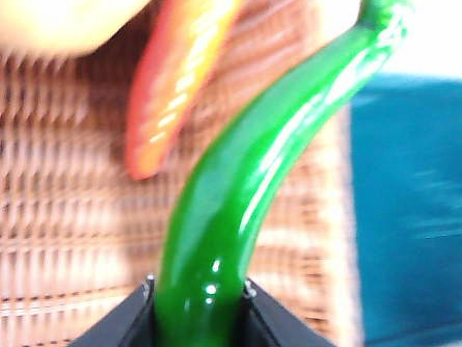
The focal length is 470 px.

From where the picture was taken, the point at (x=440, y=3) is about 33 cm away.
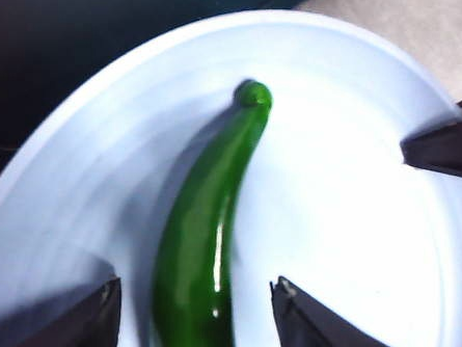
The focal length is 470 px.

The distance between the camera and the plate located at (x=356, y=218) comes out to 19 cm.
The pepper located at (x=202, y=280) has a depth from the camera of 12 cm.
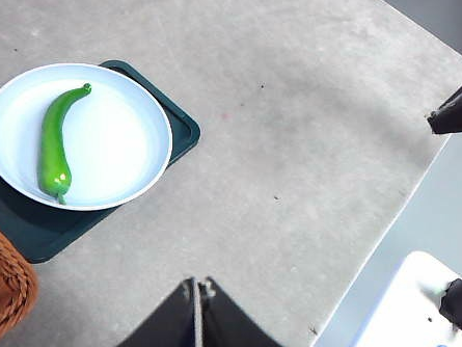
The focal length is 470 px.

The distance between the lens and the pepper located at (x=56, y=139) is 51 cm.
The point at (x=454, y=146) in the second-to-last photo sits 17 cm from the camera.
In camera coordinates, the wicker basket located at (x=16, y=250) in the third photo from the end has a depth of 19 cm.
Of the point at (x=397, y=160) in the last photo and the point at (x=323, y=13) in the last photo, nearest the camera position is the point at (x=397, y=160) in the last photo.
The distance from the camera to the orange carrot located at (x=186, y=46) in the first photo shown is 19 cm.
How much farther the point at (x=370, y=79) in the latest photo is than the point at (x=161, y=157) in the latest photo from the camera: 22 cm.
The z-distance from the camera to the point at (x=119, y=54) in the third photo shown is 64 cm.
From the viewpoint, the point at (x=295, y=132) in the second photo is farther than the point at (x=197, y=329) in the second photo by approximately 5 cm.
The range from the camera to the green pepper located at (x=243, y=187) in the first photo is 10 cm.
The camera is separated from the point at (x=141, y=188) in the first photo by 22 cm.
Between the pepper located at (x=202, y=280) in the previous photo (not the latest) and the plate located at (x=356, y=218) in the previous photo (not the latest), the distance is 9 cm.
